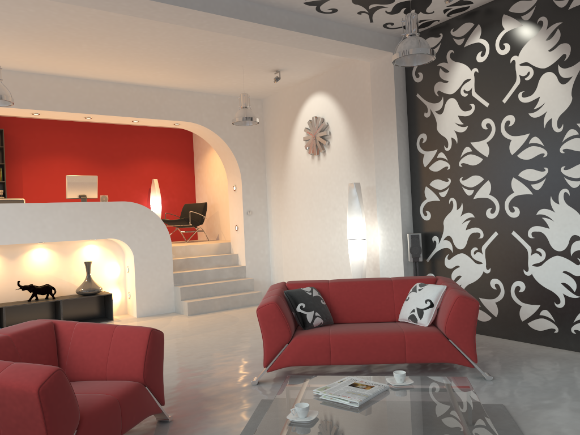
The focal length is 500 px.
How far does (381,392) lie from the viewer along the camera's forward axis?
293 cm

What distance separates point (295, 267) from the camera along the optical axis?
825 centimetres

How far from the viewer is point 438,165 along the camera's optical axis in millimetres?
5824

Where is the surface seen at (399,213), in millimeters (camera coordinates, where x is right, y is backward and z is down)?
(1319, -6077, -45)

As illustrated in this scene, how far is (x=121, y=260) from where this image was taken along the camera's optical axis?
25.7ft

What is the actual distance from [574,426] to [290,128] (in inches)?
239

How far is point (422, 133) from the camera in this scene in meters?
6.00

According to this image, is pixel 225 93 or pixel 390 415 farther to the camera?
pixel 225 93

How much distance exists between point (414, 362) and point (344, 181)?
3.62m

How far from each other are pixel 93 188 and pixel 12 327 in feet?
16.0

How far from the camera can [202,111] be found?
822 centimetres

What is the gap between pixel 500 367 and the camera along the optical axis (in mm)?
4278

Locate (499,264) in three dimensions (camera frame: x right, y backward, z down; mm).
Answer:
(2183, -5225, 492)

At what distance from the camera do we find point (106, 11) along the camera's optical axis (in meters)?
4.52

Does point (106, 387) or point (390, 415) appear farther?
point (106, 387)

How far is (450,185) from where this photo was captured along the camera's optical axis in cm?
570

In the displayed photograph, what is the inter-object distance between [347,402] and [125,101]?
612 cm

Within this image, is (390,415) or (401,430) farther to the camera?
(390,415)

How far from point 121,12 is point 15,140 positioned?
5.96 meters

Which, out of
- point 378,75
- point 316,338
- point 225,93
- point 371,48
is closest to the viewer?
point 316,338

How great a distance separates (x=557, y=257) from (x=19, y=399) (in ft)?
14.8

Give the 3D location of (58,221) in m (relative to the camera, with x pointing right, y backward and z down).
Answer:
(-3.19, -6.92, 0.06)

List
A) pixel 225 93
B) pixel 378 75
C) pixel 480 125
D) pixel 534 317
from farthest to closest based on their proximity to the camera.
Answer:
pixel 225 93, pixel 378 75, pixel 480 125, pixel 534 317
